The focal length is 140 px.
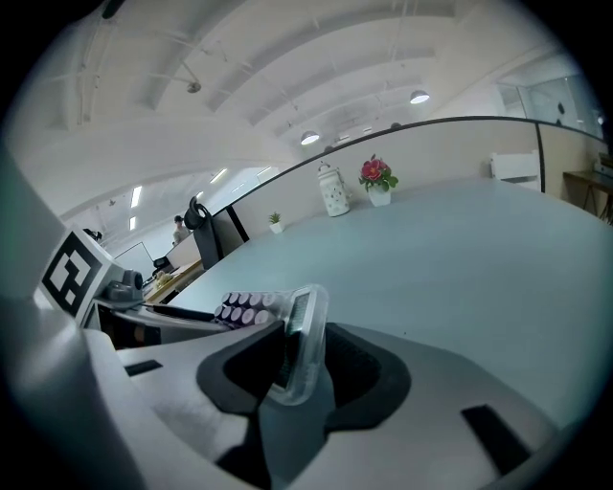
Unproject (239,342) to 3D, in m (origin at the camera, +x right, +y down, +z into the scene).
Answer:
(-0.035, 0.049, 0.066)

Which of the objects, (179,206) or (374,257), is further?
(179,206)

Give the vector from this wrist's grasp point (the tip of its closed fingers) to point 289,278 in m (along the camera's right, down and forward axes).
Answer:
(-0.021, -0.003, 0.152)

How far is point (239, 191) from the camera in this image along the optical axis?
15.985ft

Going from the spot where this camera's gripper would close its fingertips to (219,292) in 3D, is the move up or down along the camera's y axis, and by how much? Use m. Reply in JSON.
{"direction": "down", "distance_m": 0.049}

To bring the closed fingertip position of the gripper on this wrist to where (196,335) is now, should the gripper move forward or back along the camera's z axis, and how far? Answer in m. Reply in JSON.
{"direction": "back", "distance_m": 0.018}

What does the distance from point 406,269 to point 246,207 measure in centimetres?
81.7

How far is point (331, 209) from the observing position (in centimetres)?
49.1

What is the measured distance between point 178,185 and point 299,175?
192.58 inches

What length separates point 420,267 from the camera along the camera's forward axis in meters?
0.15

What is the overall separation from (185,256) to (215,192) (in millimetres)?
4910

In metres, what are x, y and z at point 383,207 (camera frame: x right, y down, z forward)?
(0.239, -0.133, 0.399)

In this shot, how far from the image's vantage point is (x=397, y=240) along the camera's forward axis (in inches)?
8.88

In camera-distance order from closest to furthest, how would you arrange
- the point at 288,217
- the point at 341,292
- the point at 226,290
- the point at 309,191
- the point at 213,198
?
the point at 341,292
the point at 226,290
the point at 309,191
the point at 288,217
the point at 213,198

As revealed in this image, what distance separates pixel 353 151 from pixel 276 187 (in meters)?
0.39

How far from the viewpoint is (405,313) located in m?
0.12

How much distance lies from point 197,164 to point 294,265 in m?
3.12

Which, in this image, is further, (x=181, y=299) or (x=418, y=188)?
(x=418, y=188)

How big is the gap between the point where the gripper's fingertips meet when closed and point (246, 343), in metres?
0.05

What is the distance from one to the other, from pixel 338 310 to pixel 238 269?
1.139ft

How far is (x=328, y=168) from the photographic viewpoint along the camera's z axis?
0.45 meters

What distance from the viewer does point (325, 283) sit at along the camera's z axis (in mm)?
206

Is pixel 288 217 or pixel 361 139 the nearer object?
pixel 361 139

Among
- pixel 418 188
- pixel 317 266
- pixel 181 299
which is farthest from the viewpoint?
pixel 418 188

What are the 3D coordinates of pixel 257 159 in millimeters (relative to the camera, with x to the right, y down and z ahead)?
(-1304, -2486, 3442)

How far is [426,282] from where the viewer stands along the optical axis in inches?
5.15

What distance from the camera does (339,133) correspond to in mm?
4656
